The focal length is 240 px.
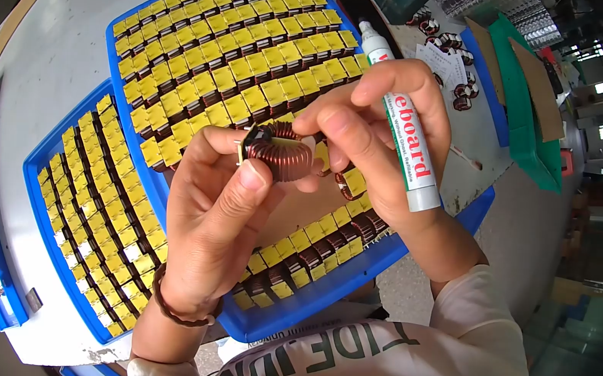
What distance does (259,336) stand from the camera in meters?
0.206

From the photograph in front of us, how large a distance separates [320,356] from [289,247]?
12.6 cm

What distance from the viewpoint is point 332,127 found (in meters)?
0.108

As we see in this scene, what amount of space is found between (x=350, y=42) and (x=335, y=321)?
0.399m

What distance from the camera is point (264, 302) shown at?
242 mm

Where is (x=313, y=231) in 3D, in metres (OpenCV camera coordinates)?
(0.014, 0.049, 0.265)

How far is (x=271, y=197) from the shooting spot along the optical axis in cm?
16.4

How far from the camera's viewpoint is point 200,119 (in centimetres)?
19.7

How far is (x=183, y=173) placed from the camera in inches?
5.04

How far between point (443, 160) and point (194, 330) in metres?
0.239

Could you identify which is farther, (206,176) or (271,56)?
(271,56)

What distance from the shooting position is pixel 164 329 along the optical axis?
16.0cm

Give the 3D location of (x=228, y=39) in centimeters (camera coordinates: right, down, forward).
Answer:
(-7.5, -15.8, 20.5)

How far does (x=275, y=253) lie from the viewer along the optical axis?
0.256 metres

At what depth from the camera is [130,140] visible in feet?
0.609

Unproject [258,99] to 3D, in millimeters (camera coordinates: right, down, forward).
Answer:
(-40, -84, 208)

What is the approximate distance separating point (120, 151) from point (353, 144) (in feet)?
0.846

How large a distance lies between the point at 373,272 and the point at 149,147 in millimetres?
260

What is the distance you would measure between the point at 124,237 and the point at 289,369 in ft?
0.756
